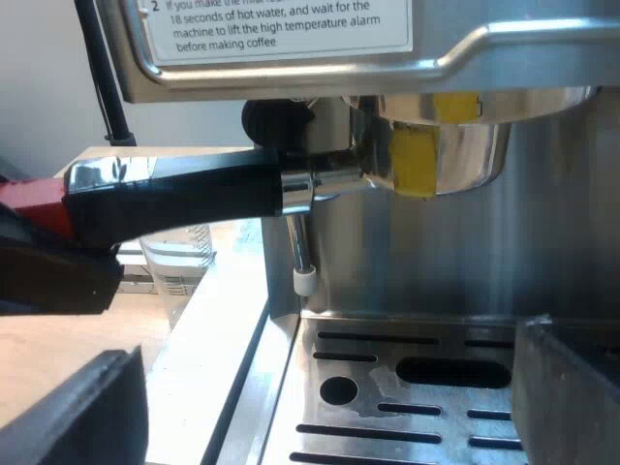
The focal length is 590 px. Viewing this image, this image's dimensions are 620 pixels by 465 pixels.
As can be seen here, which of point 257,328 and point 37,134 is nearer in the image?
point 257,328

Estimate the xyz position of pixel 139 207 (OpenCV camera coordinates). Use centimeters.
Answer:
(-6.1, -1.2, 20.1)

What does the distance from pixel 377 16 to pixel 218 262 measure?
287mm

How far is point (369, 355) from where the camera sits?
315 mm

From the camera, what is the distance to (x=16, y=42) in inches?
42.66

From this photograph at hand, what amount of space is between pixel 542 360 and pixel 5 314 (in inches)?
6.91

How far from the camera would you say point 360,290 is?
334mm

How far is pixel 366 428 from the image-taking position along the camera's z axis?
0.28m

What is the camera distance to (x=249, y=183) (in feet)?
0.72

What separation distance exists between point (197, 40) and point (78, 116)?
3.598ft

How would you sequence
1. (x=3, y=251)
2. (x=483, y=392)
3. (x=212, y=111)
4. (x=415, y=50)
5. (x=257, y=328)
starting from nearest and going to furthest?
1. (x=415, y=50)
2. (x=3, y=251)
3. (x=483, y=392)
4. (x=257, y=328)
5. (x=212, y=111)

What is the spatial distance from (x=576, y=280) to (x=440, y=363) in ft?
0.27

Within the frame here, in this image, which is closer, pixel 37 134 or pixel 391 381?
pixel 391 381

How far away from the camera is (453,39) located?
0.483 ft

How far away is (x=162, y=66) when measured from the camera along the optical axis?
6.42 inches

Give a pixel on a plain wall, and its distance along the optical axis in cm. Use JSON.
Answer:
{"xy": [39, 87], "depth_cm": 112.9}

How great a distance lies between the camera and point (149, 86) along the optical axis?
0.17 meters

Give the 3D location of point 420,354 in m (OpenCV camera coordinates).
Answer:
(0.054, 0.059, 0.313)

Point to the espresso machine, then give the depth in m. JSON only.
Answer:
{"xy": [504, 58], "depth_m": 0.148}

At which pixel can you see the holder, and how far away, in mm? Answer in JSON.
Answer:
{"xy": [455, 145], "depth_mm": 209}
